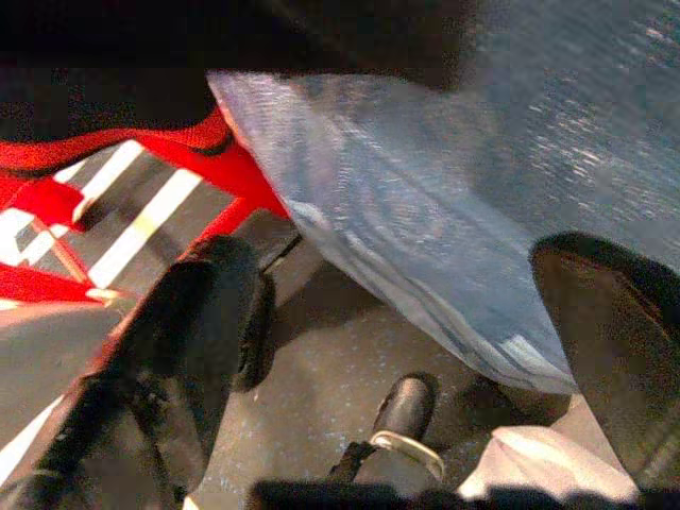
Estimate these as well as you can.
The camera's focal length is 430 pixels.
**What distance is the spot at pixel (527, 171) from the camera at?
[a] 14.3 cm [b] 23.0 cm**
a

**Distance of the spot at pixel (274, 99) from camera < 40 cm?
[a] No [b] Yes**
b

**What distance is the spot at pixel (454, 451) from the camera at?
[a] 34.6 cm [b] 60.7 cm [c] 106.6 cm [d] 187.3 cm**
b

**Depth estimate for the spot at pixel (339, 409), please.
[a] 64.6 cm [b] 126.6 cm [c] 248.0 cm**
a

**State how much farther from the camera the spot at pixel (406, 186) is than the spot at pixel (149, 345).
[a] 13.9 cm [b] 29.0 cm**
a

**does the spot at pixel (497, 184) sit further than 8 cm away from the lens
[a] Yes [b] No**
a

